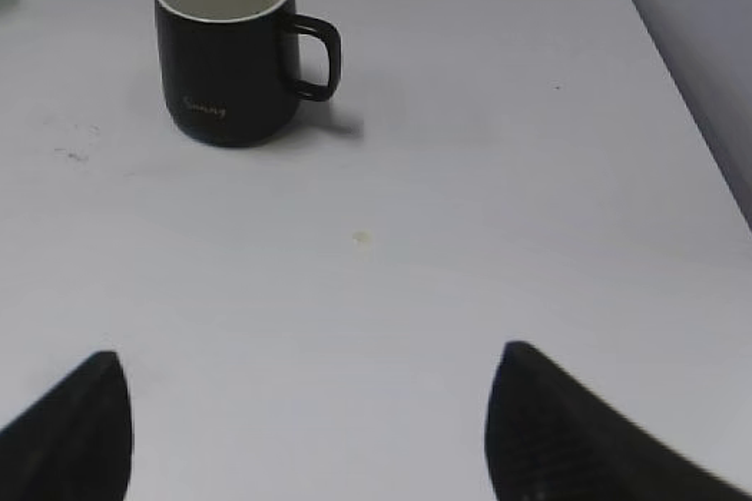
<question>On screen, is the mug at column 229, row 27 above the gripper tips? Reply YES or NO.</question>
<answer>YES.</answer>
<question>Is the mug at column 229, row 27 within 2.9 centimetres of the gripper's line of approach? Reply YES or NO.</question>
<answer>NO</answer>
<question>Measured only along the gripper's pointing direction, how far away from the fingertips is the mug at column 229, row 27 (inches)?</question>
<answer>12 inches or so.</answer>
